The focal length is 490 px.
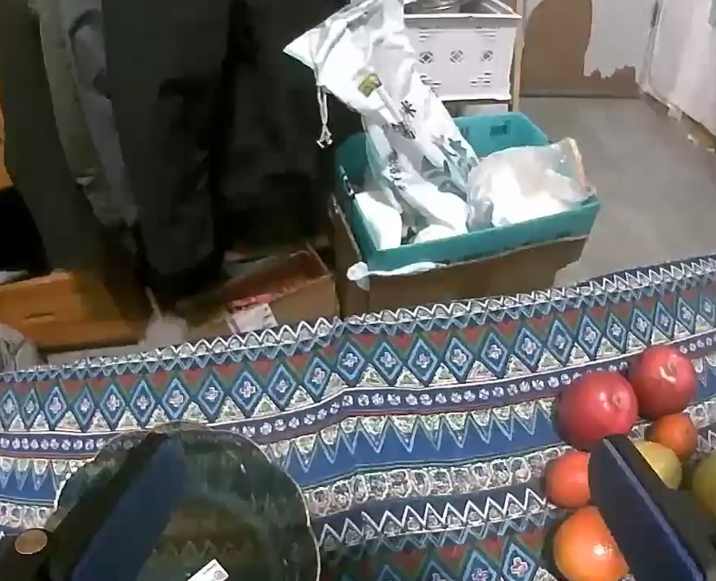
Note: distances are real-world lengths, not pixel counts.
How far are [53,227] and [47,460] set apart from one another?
0.357 metres

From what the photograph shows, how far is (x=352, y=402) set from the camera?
16.28 inches

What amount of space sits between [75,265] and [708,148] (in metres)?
1.961

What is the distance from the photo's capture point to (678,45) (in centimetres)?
141.9

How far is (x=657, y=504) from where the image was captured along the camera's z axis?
7.2cm

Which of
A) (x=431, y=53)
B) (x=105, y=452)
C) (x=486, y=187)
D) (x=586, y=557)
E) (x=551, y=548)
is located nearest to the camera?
(x=586, y=557)

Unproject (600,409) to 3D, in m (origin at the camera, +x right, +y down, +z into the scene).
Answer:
(0.201, 0.099, 0.365)

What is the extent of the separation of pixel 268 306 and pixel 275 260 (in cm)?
10.3

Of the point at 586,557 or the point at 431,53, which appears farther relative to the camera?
the point at 431,53

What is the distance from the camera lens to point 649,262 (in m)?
1.068

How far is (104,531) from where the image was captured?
0.240ft

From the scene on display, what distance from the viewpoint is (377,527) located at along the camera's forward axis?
1.114 ft

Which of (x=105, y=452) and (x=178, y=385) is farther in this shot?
(x=178, y=385)

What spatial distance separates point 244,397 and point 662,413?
1.311 ft

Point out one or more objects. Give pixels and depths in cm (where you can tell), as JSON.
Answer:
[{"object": "dark green glass bowl", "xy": [184, 567]}, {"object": "fruit", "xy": [594, 409], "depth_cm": 36.7}]

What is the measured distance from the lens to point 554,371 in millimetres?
453

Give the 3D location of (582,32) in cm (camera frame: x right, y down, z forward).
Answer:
(82.3, -96.9, 150.3)

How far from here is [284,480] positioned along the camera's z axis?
0.349m
